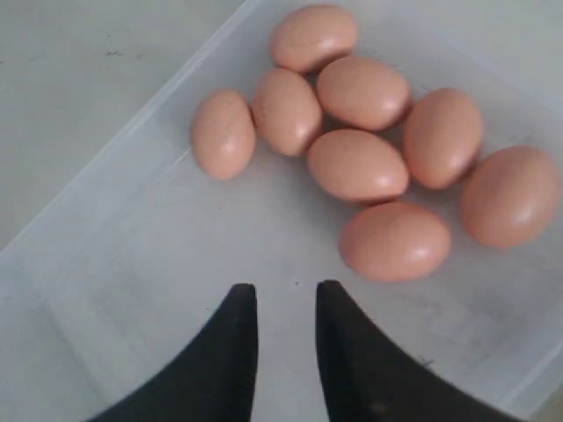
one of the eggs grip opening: 5.4 centimetres
